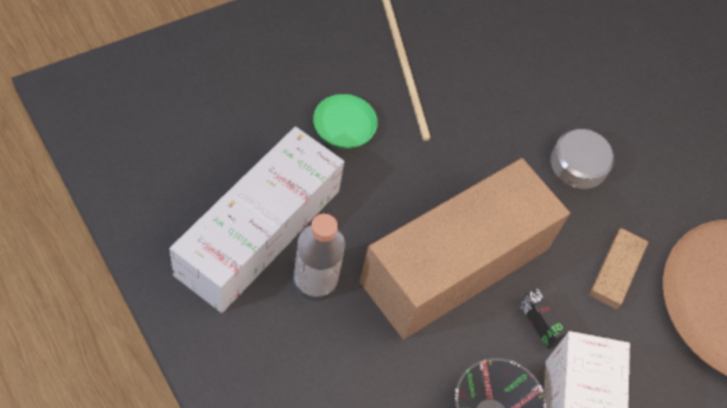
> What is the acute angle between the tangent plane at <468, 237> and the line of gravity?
Approximately 90 deg
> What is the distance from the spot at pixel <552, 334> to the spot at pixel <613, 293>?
Approximately 12 cm
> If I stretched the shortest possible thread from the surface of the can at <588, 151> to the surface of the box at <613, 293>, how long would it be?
Approximately 8 cm
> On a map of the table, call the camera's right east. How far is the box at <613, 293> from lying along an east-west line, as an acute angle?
Approximately 63 deg
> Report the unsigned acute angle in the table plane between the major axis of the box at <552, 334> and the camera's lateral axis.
Approximately 62 deg
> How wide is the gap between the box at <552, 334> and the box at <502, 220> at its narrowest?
Approximately 4 cm
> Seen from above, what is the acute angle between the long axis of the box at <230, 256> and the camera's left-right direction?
Approximately 53 deg
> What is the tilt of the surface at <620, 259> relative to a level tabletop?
Approximately 0 deg
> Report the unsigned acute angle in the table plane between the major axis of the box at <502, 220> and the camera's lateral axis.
Approximately 36 deg
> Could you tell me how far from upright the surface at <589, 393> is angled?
Approximately 90 deg
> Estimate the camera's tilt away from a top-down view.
Approximately 32 deg
